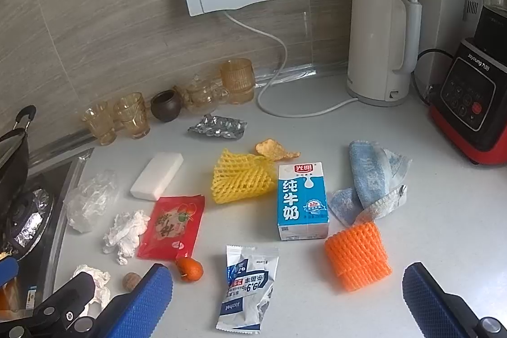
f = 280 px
Q: The milk carton width?
A: 7 centimeters
Q: The wipe packet seen at [247, 288] is how far from the milk carton seen at [302, 202]?
A: 13 centimeters
Q: Tell me the distance from the camera to the milk carton.
A: 36 centimeters
Q: depth from camera for the wipe packet
A: 31 centimeters
